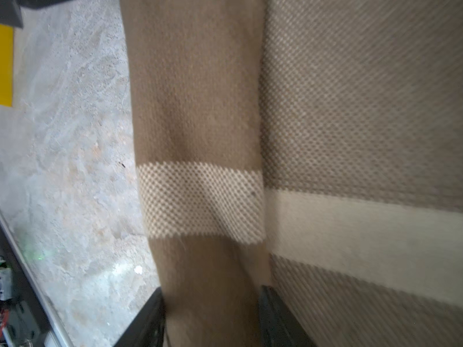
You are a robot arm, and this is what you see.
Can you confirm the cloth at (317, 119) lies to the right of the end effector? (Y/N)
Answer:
Y
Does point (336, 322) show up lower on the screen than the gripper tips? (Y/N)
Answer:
Y
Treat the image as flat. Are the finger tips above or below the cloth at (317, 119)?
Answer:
below
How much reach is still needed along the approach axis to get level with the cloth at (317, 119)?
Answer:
31 mm
